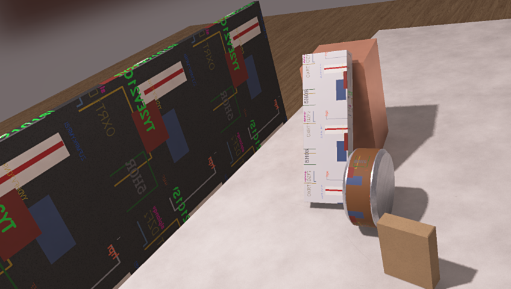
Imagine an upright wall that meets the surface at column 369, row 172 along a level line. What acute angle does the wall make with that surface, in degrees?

57

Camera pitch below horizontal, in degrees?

26

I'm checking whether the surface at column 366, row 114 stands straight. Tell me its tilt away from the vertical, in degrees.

0

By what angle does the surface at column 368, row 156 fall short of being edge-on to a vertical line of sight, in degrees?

86

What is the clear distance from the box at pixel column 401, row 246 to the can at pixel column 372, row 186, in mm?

30

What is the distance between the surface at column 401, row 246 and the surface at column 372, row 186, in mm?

69

